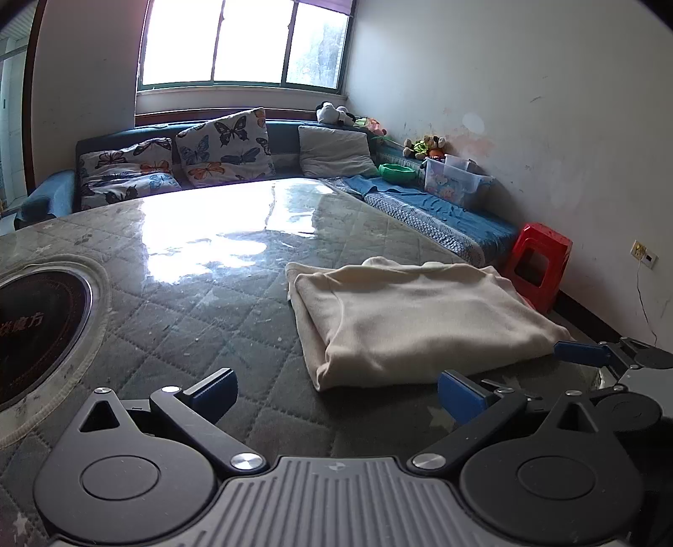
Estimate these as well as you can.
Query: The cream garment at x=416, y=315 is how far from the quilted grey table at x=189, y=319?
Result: It comes to 0.20m.
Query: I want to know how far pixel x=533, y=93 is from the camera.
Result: 1.40m from the camera.
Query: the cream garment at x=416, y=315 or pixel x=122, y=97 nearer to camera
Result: The nearer one is the cream garment at x=416, y=315.
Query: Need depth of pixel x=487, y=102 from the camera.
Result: Depth: 1.70m.
